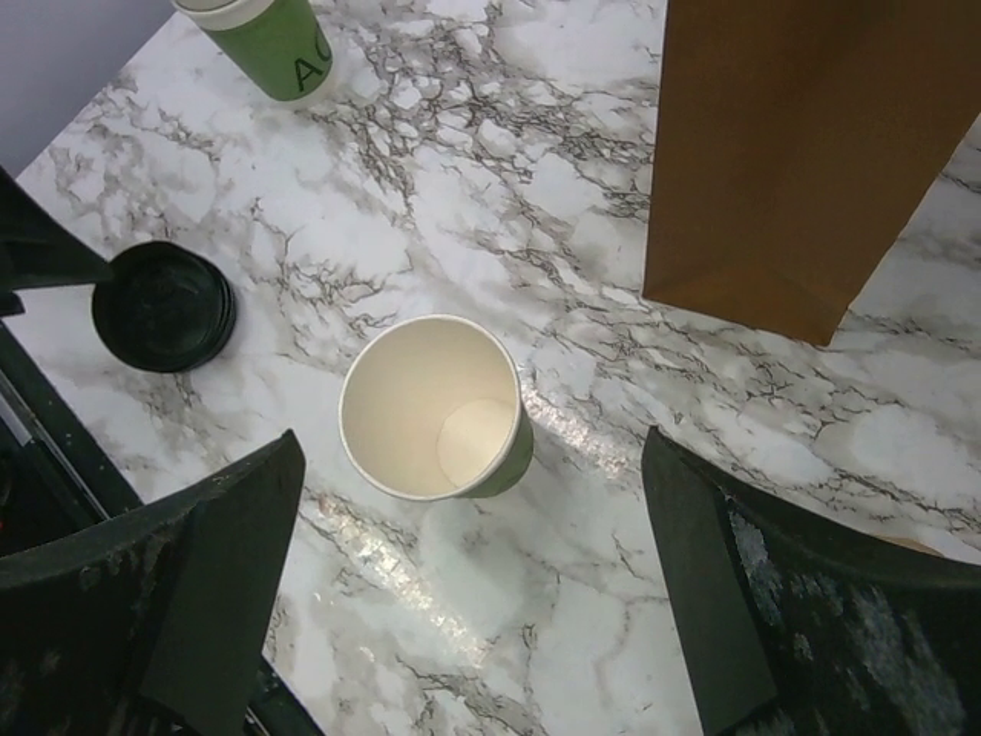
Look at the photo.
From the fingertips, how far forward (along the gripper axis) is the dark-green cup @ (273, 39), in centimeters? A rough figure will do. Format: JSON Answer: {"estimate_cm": 39}
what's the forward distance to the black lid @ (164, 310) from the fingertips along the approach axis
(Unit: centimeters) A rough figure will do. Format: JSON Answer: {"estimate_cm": 24}
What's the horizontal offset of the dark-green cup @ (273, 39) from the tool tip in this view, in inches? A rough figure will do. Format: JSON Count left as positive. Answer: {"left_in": 6}
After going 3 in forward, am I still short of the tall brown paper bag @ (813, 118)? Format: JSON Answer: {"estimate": true}
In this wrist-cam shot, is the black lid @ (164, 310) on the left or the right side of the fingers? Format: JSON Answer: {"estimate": "left"}
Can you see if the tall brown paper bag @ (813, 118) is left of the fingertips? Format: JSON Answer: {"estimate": false}
